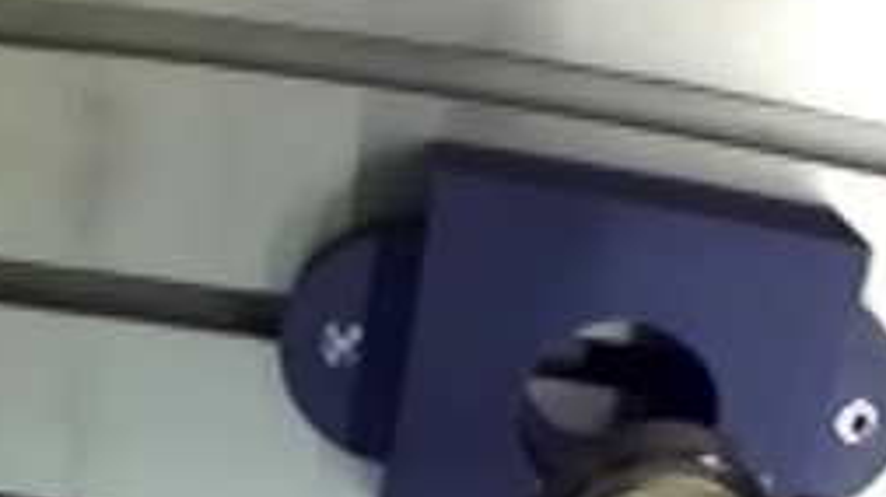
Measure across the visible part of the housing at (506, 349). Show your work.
Physical size: about 10.2 cm
Endpoints: (293, 394), (862, 275)
Size in the image = sqrt((862 - 293)^2 + (394 - 275)^2) = 581 px
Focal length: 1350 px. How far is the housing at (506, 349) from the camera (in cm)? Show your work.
Distance = focal length * physical size / size in the image = 1350 * 10.2 / 581 = 23.7 cm
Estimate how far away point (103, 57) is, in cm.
22.8
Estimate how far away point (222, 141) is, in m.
0.234
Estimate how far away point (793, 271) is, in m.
0.217
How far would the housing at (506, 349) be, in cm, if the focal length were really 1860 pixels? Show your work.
Distance = focal length * physical size / size in the image = 1860 * 10.2 / 581 = 32.7 cm
